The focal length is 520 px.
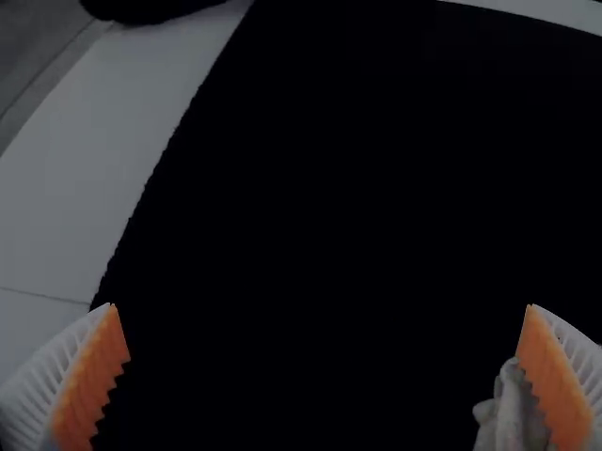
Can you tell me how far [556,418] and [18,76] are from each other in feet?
9.082

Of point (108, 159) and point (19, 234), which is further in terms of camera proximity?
point (108, 159)

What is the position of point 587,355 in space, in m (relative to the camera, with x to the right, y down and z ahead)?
(0.057, 0.027, 0.098)

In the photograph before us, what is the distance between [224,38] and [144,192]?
29.9 centimetres

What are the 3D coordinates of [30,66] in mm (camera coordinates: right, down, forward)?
(-1597, -905, 2186)

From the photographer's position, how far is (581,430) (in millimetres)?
85

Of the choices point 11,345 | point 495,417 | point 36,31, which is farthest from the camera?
point 36,31

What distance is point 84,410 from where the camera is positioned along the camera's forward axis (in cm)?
9.5

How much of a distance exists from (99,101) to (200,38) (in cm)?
16.6

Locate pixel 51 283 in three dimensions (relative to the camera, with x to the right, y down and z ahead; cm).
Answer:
(-20.2, 3.5, 32.6)

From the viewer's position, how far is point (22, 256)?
0.340 metres

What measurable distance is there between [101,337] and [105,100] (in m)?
0.451

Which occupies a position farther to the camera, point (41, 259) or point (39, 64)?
point (39, 64)

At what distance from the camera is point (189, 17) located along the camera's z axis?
635 mm

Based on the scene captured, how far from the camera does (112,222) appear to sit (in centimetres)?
36.7

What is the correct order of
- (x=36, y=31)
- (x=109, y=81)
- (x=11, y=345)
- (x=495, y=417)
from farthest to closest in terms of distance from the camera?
(x=36, y=31)
(x=109, y=81)
(x=11, y=345)
(x=495, y=417)

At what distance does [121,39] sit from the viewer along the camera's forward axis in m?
0.598

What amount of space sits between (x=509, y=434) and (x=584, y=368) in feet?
0.478

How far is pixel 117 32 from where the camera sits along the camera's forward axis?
0.619 meters

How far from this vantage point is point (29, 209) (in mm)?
374

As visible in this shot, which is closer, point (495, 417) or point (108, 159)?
point (495, 417)

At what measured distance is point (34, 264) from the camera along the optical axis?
1.101 feet

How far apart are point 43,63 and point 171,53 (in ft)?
7.260
